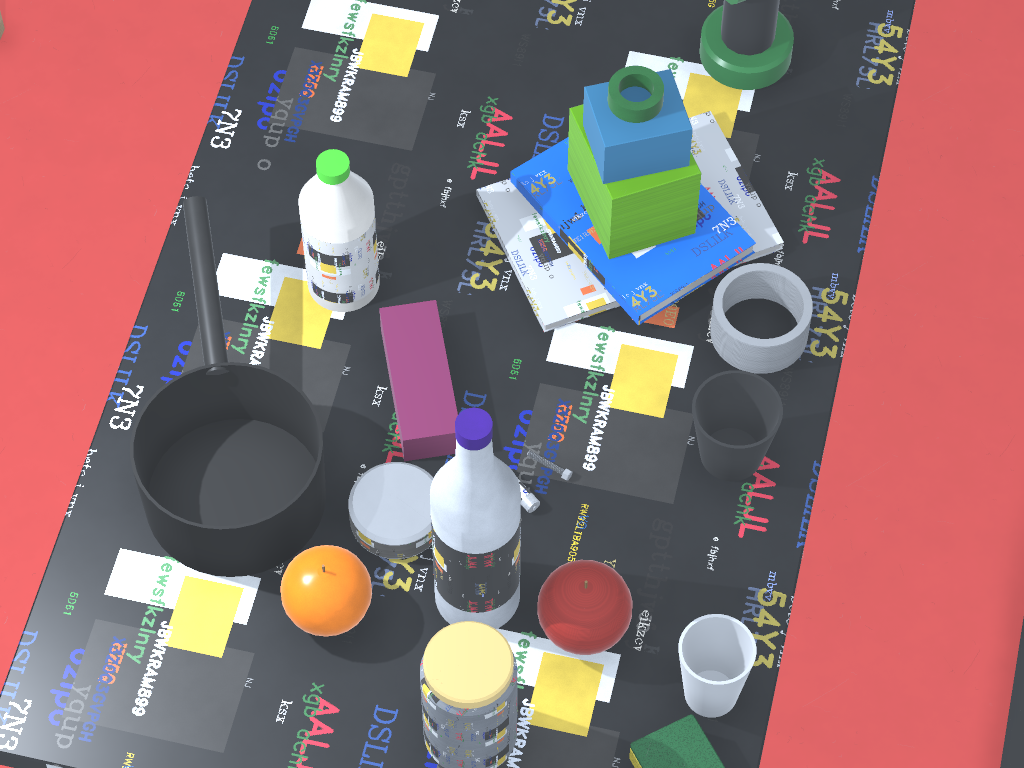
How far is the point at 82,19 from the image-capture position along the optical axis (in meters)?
3.996

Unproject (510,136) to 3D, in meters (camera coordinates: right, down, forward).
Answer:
(-0.001, -0.244, 2.734)

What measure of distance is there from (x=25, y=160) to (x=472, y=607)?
1671mm

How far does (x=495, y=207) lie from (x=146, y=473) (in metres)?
0.436

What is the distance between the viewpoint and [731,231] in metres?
2.640

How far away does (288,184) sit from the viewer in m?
2.704

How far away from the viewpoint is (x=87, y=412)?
143.90 inches

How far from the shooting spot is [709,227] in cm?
264.3

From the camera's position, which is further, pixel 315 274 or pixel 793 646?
pixel 793 646

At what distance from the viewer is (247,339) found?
261.1 cm

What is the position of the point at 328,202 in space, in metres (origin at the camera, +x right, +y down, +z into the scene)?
(-0.165, -0.164, 2.498)

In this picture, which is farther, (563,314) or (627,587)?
(563,314)

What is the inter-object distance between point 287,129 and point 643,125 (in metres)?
0.411

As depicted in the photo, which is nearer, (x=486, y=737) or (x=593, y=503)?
(x=486, y=737)

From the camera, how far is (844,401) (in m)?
3.665

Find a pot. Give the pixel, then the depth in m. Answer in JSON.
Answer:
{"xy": [227, 448], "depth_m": 2.545}

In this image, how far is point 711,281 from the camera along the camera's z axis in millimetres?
2646

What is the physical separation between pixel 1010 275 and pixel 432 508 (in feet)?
5.440

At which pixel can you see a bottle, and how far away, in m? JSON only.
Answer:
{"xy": [339, 235], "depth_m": 2.518}
